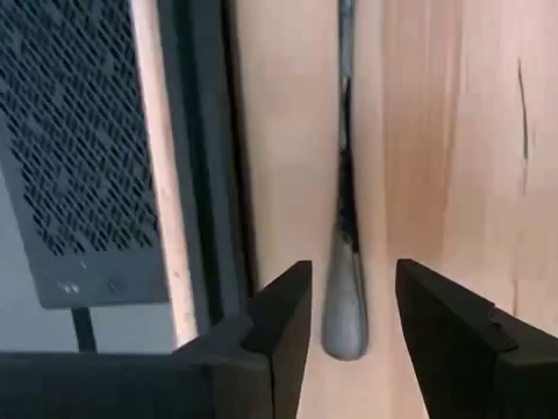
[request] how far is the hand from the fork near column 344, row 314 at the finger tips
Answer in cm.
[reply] roughly 4.1 cm
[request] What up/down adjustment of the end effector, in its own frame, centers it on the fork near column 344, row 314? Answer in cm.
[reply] down 3.1 cm
